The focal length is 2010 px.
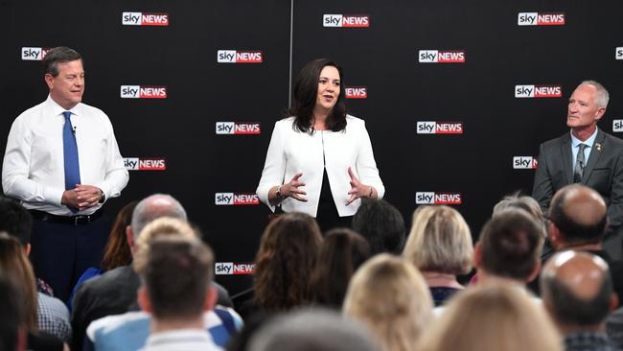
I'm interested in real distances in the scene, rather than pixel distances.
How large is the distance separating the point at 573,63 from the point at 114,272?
768 cm

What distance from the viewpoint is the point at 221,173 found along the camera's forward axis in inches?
598

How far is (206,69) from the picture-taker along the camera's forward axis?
49.6 ft

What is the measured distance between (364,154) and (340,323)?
9.80m

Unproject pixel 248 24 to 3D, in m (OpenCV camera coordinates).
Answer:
(-0.47, -1.13, 15.09)

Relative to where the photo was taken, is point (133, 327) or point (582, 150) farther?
point (582, 150)

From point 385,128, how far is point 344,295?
8.43 m

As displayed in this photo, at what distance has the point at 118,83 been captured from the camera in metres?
14.9

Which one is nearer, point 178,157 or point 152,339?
point 152,339

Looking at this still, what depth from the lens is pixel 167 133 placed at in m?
15.1

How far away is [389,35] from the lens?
1529 centimetres

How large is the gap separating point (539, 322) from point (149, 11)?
11.1 m

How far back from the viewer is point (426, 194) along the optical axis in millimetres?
15430

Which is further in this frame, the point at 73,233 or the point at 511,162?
the point at 511,162

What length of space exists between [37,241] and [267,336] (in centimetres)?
943

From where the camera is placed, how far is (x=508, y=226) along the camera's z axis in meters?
7.18

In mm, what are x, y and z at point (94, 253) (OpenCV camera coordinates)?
(-1397, 503, 12961)

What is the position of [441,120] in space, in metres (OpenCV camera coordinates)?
(0.99, -0.42, 15.37)

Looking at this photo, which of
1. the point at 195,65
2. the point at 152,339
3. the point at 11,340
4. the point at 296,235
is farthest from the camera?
the point at 195,65

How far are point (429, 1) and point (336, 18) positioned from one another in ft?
2.41

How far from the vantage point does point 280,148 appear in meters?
13.0

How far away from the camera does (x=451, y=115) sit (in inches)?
605

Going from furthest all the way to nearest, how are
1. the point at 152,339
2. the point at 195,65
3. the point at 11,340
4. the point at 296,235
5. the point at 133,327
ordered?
the point at 195,65 → the point at 296,235 → the point at 133,327 → the point at 152,339 → the point at 11,340
